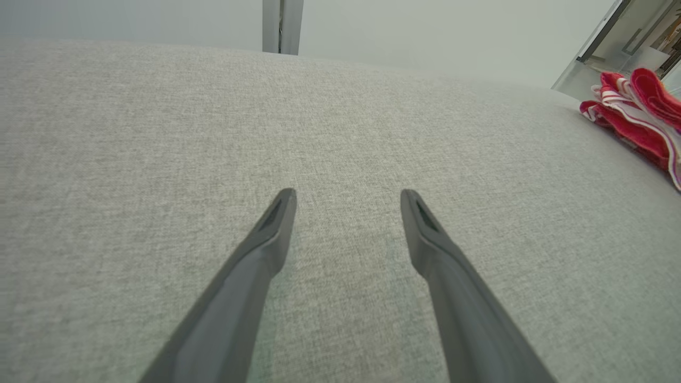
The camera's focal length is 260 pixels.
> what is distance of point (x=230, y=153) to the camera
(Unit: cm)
14
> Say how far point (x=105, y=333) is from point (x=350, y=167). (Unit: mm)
125
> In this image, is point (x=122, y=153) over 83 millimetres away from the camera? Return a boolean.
True
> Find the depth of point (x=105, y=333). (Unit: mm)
78
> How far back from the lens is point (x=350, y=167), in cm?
15
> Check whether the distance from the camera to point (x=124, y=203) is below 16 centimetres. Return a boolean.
True
